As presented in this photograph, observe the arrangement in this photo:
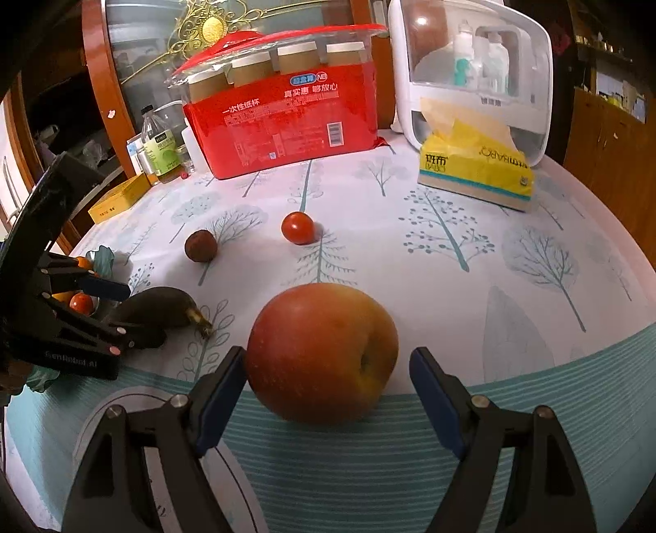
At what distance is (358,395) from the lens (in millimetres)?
91

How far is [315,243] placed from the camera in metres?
0.217

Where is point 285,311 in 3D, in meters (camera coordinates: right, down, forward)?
(-0.017, 0.012, 0.098)

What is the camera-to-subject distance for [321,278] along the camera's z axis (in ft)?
0.619

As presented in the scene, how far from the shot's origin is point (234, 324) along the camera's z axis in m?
0.170

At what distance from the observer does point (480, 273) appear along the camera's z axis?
169 mm

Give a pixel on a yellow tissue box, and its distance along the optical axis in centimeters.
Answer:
(476, 172), 21.5 centimeters

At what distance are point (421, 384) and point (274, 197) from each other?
0.266 meters

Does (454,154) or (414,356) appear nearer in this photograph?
(414,356)

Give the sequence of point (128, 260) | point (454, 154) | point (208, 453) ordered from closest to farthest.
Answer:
point (208, 453) → point (454, 154) → point (128, 260)

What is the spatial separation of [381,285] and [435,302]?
4.0cm

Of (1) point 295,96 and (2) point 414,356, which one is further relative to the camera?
(1) point 295,96

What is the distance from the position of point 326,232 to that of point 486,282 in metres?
0.144

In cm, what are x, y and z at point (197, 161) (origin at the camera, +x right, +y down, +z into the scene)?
(-26.9, -24.6, 41.7)

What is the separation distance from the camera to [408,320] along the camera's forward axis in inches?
6.04

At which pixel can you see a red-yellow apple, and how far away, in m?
(324, 353), 0.088 m

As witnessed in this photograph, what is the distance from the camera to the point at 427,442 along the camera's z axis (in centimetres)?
10.3

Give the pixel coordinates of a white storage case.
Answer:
[472,70]

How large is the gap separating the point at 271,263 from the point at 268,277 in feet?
0.053

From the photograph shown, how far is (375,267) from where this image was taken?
0.616 feet
